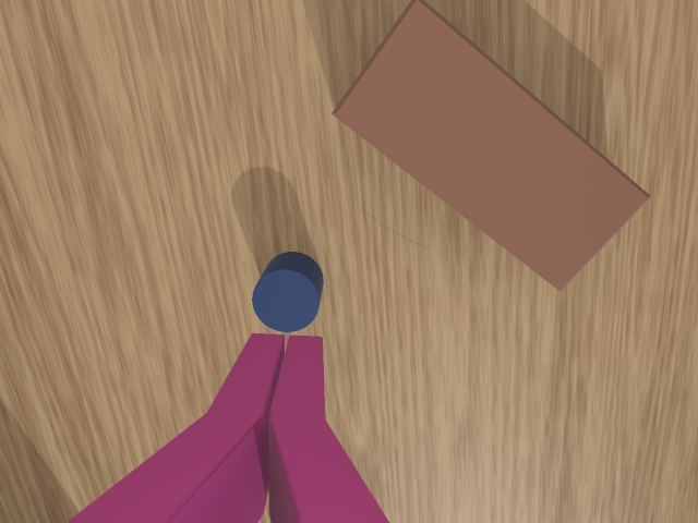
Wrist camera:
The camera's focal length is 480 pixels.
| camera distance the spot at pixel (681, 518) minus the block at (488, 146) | 69 mm |
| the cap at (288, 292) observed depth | 152 mm |
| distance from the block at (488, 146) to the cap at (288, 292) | 73 mm |
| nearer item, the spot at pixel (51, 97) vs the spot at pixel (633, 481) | the spot at pixel (51, 97) |
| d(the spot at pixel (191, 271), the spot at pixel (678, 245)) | 170 mm |
